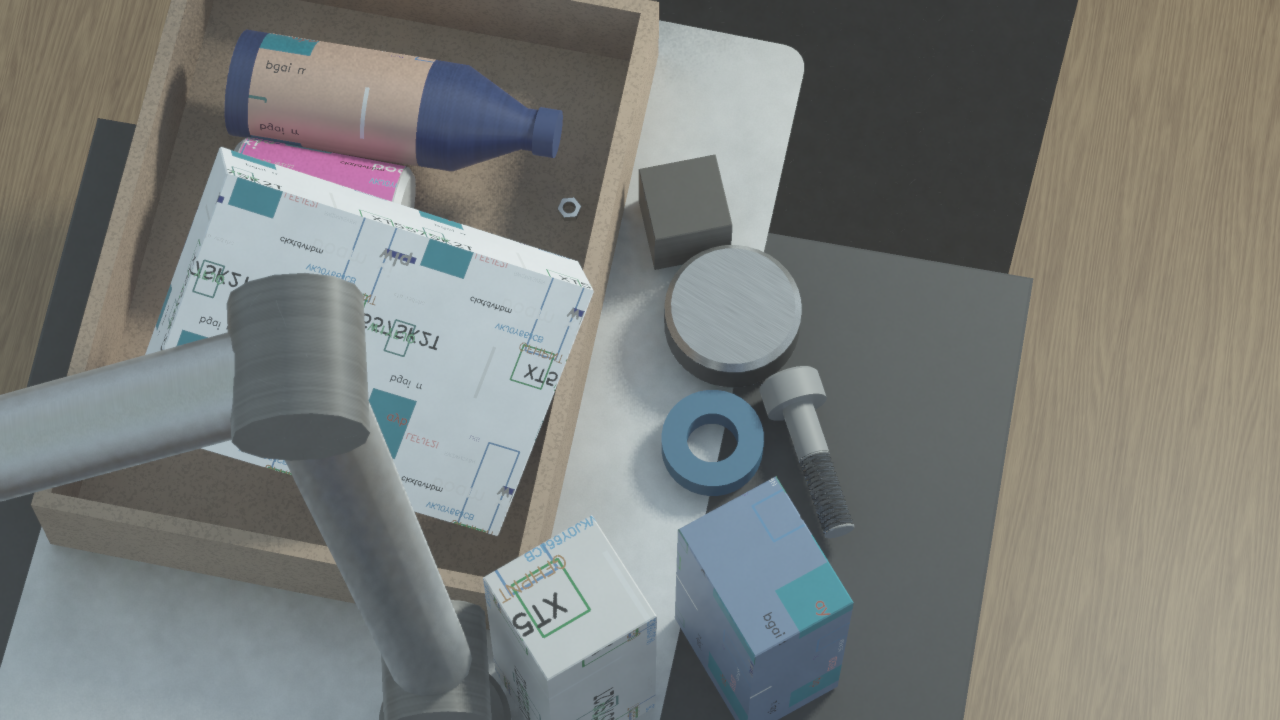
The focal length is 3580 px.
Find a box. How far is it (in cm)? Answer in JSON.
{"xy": [429, 322], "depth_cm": 207.5}
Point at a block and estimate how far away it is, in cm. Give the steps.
Location: (683, 209)
Opposite edges: (673, 162), (695, 254)
Size in pixels = √((695 - 673)² + (254 - 162)²) = 95 px
Real size ≈ 5.9 cm
Depth = focal length × real size / size in pixels = 3580 × 5.9 / 95 = 222.3 cm
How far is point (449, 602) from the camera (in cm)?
190.6
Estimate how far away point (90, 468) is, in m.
1.581
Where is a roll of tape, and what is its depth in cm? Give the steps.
Location: (712, 413)
Opposite edges: (712, 390), (712, 495)
Size in pixels = 495 - 390 = 105 px
Real size ≈ 6.7 cm
Depth = focal length × real size / size in pixels = 3580 × 6.7 / 105 = 228.4 cm
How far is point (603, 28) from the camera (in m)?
2.272
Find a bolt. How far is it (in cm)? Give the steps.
Location: (798, 411)
Opposite edges: (785, 370), (840, 535)
Size in pixels = √((840 - 785)² + (535 - 370)²) = 174 px
Real size ≈ 10.8 cm
Depth = focal length × real size / size in pixels = 3580 × 10.8 / 174 = 222.2 cm
